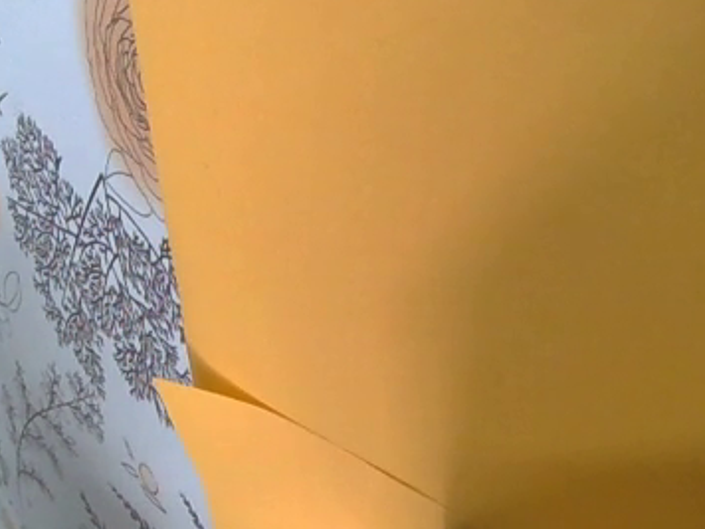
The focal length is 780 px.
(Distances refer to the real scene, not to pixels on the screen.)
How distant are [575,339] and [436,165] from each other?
21 mm

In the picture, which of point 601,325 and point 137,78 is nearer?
point 601,325

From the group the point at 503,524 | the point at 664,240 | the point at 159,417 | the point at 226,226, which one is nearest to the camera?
the point at 664,240

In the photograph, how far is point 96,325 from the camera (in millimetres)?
166

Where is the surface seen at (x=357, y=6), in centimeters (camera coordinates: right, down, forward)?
(0.1, -2.5, 7.8)

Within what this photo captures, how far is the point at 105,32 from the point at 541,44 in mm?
82

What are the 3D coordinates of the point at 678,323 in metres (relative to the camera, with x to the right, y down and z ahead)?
(0.026, 0.005, 0.059)

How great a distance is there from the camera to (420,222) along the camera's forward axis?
0.260 feet

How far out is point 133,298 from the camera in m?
0.15

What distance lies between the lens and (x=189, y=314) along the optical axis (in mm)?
125

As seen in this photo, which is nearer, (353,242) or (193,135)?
(353,242)

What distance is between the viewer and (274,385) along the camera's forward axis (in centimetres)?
11.2

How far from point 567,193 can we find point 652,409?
20 millimetres

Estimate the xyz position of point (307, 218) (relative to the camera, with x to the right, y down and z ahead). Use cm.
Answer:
(-0.5, -0.5, 9.4)

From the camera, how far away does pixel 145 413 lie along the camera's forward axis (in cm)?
15.9

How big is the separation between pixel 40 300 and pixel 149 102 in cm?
9.2

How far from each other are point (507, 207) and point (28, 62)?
114mm

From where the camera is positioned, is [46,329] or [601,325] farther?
[46,329]

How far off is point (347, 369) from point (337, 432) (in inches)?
0.42

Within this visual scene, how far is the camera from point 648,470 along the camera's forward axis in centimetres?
6.6

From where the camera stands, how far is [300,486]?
0.11 meters

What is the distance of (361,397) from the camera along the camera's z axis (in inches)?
3.79

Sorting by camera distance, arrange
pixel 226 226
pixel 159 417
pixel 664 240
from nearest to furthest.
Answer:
pixel 664 240, pixel 226 226, pixel 159 417
